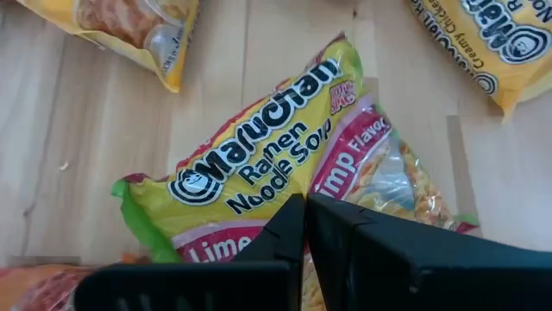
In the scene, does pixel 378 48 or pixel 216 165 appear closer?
pixel 216 165

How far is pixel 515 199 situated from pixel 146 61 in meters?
0.239

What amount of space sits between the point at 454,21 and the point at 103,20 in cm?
20.7

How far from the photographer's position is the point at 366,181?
121mm

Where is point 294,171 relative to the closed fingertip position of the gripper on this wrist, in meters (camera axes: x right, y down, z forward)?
(-0.003, -0.014, 0.006)

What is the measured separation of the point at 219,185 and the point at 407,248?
82 mm

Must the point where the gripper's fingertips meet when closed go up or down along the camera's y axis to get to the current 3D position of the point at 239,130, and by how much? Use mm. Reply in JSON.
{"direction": "up", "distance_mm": 31}

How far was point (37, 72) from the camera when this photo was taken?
184 millimetres

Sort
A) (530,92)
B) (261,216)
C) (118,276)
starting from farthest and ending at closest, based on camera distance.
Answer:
(530,92) → (261,216) → (118,276)

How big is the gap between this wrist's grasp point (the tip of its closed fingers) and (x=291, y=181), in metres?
0.012

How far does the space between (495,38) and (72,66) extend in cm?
26.9

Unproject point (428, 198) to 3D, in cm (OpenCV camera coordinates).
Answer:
(6.9, 1.8, 12.8)

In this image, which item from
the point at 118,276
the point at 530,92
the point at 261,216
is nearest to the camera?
the point at 118,276

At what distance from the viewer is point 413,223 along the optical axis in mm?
65

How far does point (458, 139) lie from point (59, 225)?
0.250 m

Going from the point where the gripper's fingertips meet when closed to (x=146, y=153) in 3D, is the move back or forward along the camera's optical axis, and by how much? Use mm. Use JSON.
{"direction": "forward", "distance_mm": 64}

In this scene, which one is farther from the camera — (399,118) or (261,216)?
(399,118)

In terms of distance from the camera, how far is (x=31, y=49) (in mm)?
188

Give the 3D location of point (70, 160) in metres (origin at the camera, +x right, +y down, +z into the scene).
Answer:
(-0.129, 0.001, 0.171)

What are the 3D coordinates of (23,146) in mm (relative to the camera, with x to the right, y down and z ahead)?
(-159, -8, 172)

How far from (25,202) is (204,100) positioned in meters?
0.122

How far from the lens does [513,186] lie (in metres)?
0.172

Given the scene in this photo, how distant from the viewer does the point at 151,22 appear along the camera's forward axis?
0.495ft

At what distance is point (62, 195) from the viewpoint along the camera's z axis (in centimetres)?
16.5

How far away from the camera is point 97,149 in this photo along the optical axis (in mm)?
173

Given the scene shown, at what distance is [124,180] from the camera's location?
11.6 cm

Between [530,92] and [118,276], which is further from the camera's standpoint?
[530,92]
